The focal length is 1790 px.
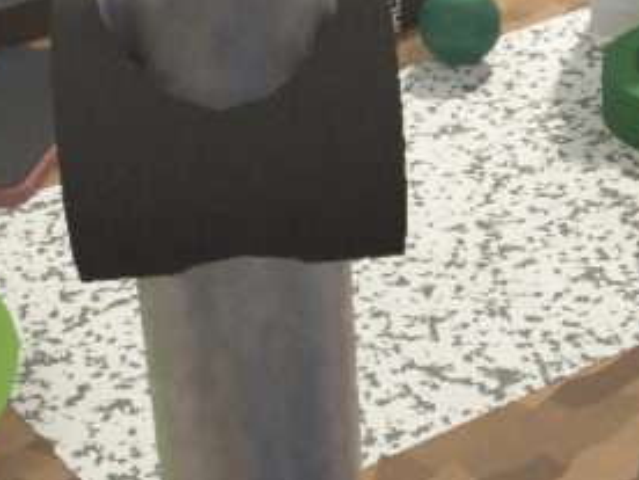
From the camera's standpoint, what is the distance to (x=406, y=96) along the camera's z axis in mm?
791

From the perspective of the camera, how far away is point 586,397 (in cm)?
58.6

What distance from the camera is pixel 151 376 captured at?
1.199 ft

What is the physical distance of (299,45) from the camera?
317 mm
